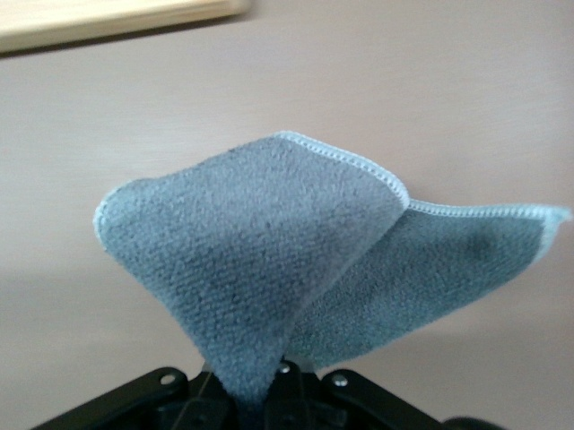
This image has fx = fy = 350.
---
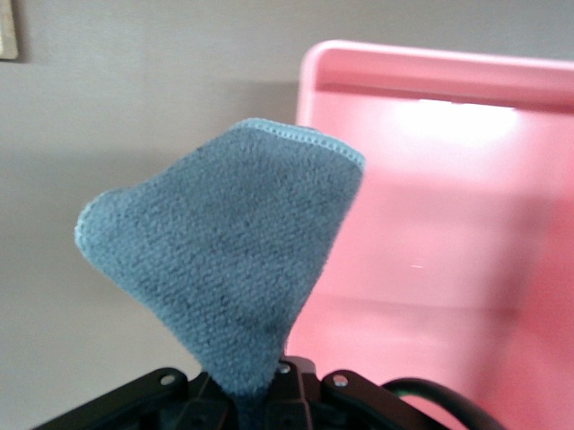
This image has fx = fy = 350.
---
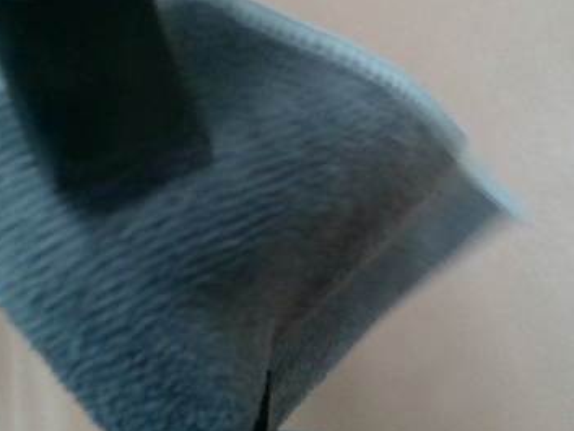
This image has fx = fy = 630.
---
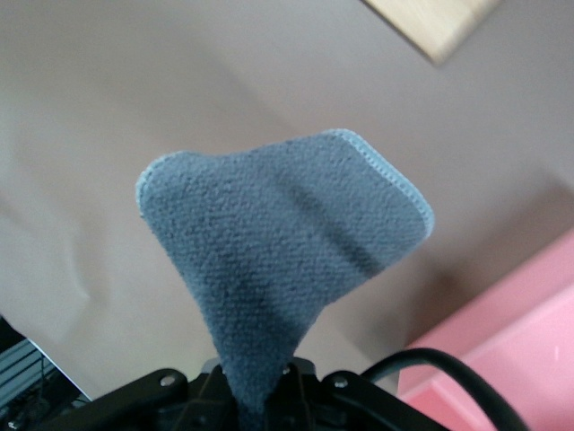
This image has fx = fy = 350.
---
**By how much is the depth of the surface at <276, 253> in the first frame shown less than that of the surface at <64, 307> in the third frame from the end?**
22.3 centimeters

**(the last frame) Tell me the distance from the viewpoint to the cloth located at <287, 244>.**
roughly 16.3 centimeters

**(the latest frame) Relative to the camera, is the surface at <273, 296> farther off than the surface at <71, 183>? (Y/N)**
N

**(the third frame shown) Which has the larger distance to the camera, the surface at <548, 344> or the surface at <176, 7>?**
the surface at <548, 344>

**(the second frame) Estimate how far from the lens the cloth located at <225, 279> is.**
roughly 11.0 centimeters

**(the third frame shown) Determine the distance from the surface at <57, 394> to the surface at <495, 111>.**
roughly 49.5 centimeters

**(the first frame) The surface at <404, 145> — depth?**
roughly 17.4 centimeters

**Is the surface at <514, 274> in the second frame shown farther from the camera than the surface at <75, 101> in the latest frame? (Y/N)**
N

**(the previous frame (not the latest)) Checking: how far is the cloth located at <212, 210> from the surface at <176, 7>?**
roughly 4.3 centimeters

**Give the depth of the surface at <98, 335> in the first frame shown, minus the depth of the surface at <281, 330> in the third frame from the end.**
7.3 centimeters

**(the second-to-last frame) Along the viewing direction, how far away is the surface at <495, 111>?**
roughly 53.3 centimeters

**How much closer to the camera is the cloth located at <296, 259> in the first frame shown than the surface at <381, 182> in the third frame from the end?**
18.0 centimeters

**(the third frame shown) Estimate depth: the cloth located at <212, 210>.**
roughly 11.7 centimeters

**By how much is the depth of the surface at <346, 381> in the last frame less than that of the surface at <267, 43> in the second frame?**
17.0 centimeters

